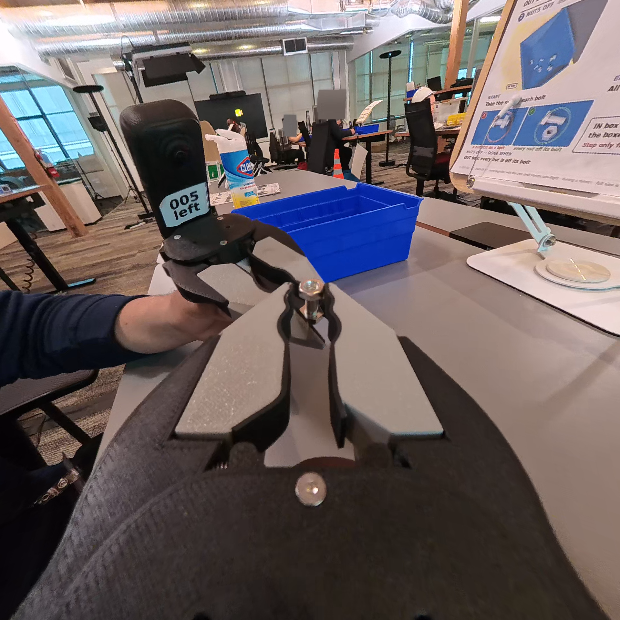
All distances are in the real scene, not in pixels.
As the crow flies, the point at (75, 198) to the point at (234, 184) is 5.36 meters.
Looking through the camera, the point at (536, 267) is about 0.37 meters away.
The point at (373, 176) lies at roughly 4.90 meters from the camera.
The depth of the point at (88, 550) is 0.04 meters.
The camera sees the point at (234, 184) at a depth of 0.78 meters.
